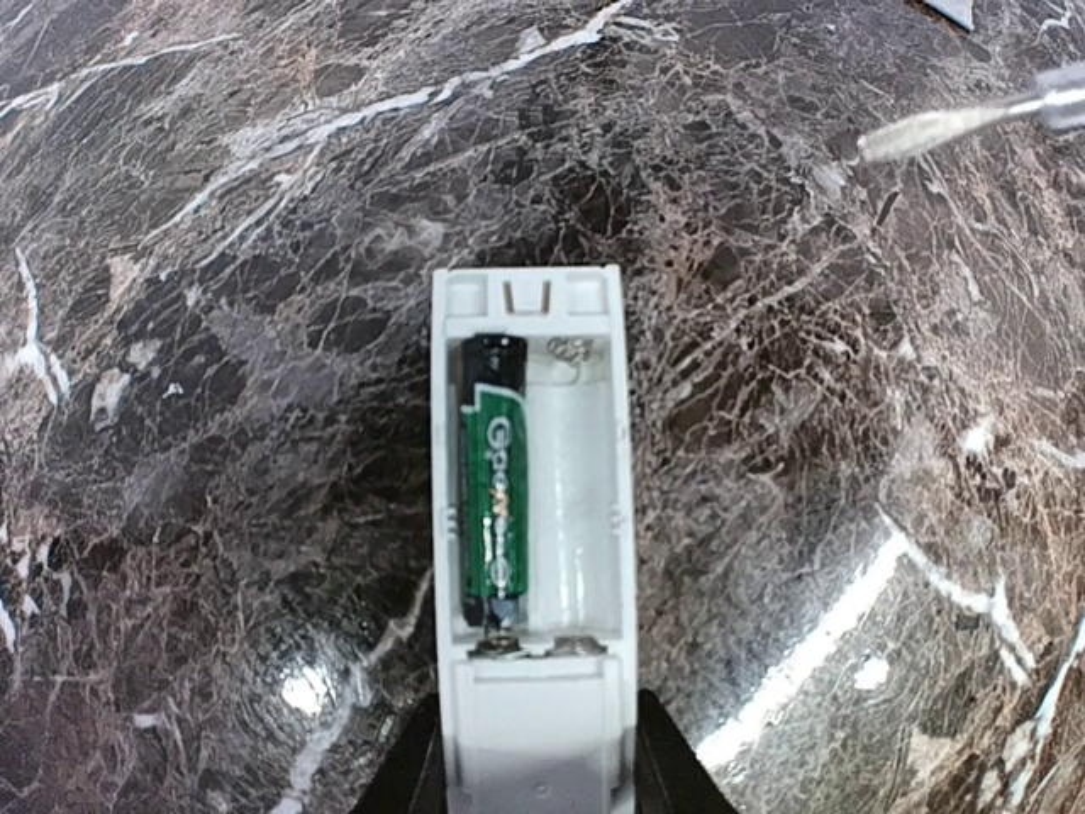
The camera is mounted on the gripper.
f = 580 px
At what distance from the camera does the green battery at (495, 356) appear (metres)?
That's 0.09 m.
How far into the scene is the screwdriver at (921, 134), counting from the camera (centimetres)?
14 cm from the camera.
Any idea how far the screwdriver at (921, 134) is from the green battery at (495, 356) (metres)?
About 0.16 m.
